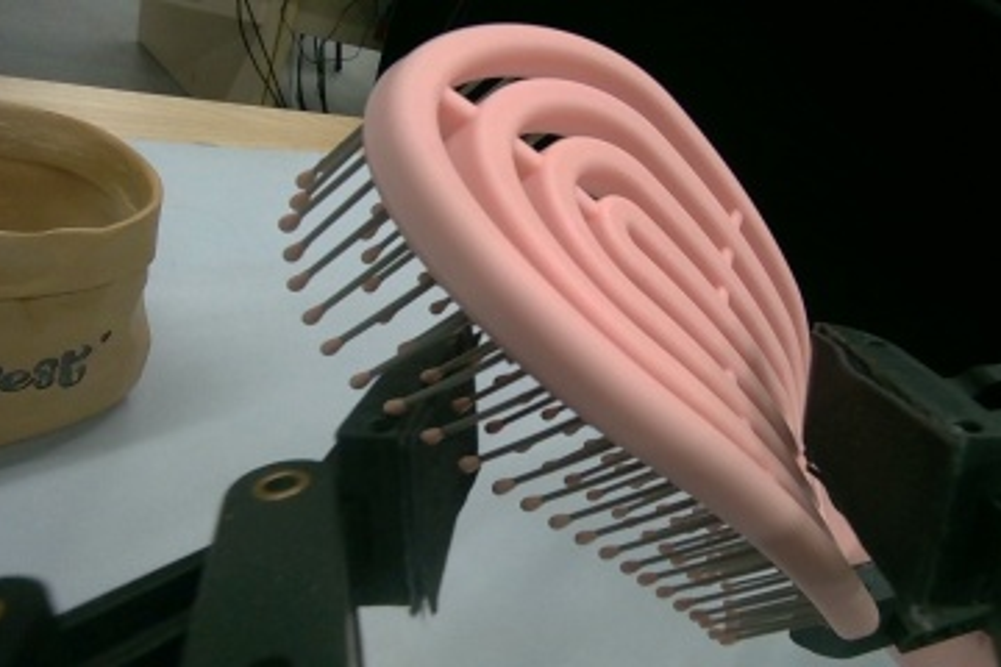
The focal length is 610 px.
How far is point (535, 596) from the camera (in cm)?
22.2
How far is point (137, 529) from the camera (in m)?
0.176
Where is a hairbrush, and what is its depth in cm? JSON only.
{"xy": [665, 404], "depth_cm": 6.7}
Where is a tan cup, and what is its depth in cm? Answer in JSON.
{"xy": [73, 182], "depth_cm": 18.6}
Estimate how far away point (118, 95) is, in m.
0.373
